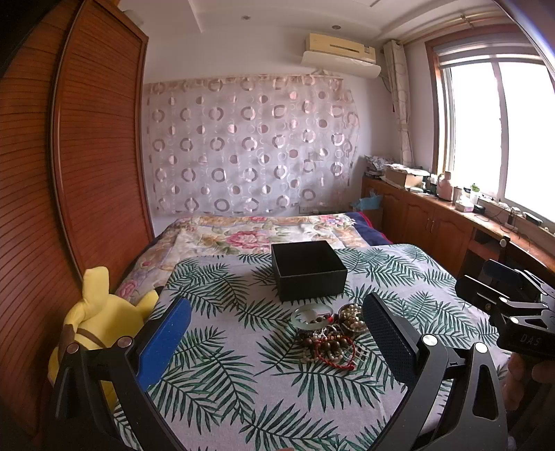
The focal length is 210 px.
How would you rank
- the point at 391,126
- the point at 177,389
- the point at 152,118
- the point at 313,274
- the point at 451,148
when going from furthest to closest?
the point at 391,126
the point at 152,118
the point at 451,148
the point at 313,274
the point at 177,389

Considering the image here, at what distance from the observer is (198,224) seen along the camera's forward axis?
1419mm

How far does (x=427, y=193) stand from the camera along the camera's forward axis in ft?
5.070

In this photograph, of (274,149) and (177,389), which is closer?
(177,389)

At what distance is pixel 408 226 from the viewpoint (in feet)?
5.280

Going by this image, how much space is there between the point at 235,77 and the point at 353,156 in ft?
5.128

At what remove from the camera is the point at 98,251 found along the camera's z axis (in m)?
0.698

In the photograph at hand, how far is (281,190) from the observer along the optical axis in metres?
2.269

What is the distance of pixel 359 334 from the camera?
30.1 cm

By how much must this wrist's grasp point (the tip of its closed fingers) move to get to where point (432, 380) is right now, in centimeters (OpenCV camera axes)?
(4.9, 1.1, -8.9)

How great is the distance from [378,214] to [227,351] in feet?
6.742

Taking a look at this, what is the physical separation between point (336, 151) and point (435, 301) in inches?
83.23

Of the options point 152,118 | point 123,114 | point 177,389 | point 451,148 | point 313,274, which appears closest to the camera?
point 177,389

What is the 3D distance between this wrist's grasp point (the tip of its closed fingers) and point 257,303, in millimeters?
269

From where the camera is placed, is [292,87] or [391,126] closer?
[292,87]

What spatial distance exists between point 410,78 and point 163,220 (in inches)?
127.67

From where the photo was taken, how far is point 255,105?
1.872 m

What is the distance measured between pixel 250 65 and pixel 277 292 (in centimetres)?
229.4

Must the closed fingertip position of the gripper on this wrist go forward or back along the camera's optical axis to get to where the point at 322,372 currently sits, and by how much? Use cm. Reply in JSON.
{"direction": "forward", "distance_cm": 11.5}

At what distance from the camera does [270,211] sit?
2341 millimetres

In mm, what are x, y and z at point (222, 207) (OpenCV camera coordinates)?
(-595, -307, 2241)

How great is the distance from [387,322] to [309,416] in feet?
0.679

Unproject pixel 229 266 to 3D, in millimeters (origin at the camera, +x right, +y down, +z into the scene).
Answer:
(-114, 73, 493)

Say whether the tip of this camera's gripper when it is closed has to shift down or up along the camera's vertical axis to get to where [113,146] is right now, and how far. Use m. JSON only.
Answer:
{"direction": "up", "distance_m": 0.490}

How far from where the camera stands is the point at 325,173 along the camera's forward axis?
2231 millimetres

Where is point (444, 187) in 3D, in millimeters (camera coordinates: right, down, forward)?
(1402, -401, 1352)

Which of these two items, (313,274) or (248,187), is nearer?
(313,274)
